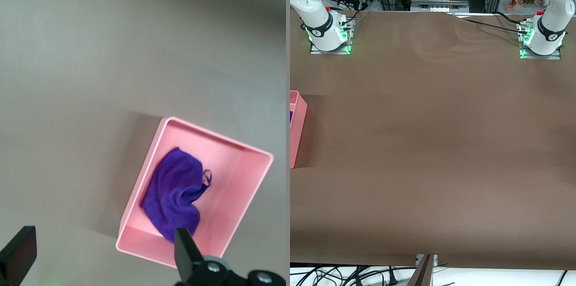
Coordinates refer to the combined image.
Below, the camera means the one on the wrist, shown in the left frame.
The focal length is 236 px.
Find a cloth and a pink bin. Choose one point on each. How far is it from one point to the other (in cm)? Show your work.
Cloth: pixel (173, 189), depth ≈ 56.4 cm
Pink bin: pixel (235, 183), depth ≈ 57.1 cm
Difference in the image plane ≈ 15.4 cm
Depth difference = 57.1 - 56.4 = 0.7 cm
Distance = √(difference in the image plane² + depth difference²) = √(15.4² + 0.7²) = 15.4 cm
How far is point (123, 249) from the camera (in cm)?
54.3
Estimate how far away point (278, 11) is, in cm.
51.3
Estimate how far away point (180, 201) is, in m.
0.580
